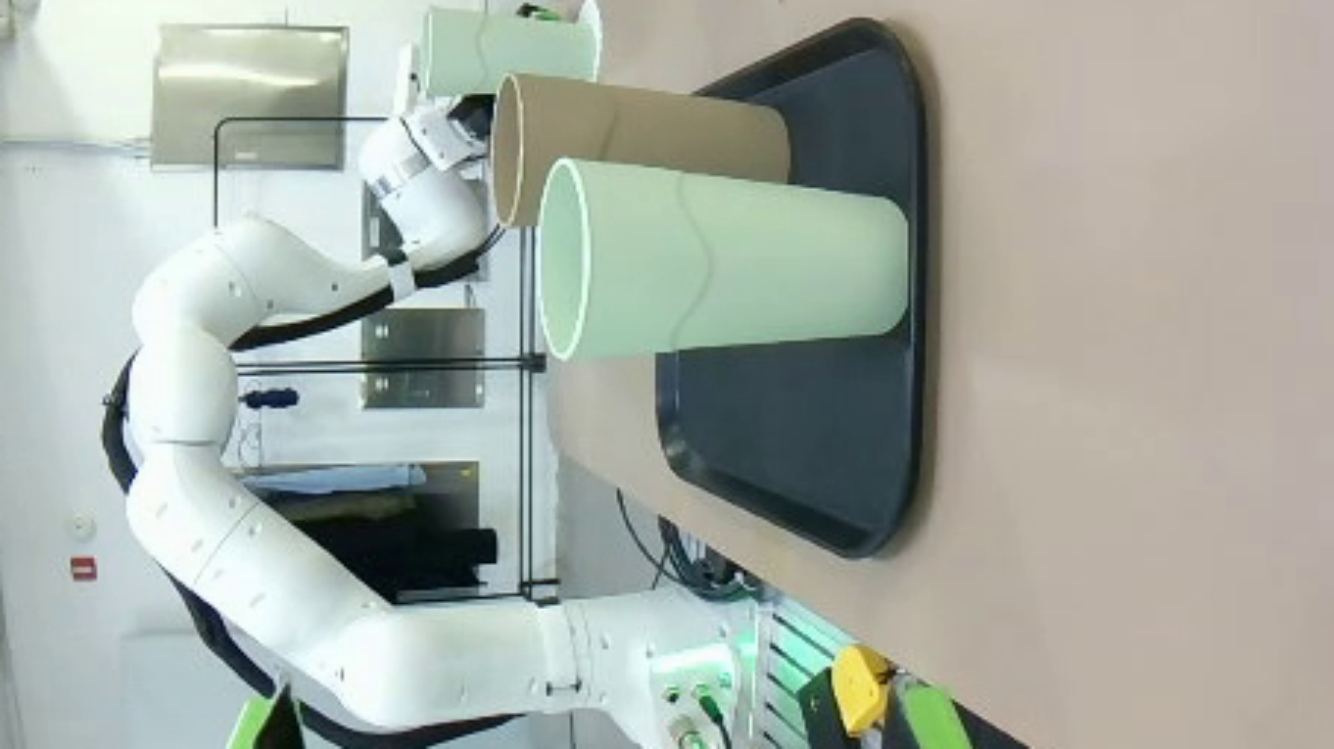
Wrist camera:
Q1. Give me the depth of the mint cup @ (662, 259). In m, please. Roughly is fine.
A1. About 0.42 m from the camera.

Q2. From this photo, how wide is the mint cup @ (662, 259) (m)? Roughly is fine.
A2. Something like 0.07 m.

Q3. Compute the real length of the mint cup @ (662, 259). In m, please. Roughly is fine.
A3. I'd guess 0.17 m.

